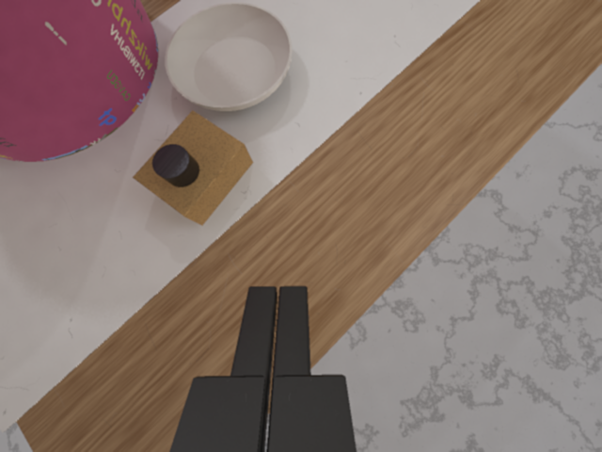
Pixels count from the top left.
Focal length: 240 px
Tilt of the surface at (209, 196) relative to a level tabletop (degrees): 90 deg
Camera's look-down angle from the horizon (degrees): 77 deg
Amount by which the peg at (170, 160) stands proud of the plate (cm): 1.5 centimeters
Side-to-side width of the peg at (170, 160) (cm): 2.3 centimeters
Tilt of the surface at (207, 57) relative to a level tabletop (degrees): 0 deg
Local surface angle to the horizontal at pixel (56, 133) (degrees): 84 deg
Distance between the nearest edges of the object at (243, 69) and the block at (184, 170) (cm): 1.0 centimeters
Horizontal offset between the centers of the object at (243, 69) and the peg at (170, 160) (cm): 10.7 centimeters
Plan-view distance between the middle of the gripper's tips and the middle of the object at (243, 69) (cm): 18.7 centimeters
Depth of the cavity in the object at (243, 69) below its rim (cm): 1.7 centimeters
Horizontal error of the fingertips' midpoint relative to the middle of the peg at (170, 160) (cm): 10.3 centimeters
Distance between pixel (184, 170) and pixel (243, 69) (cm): 11.9 centimeters
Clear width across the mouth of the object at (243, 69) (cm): 9.7 centimeters
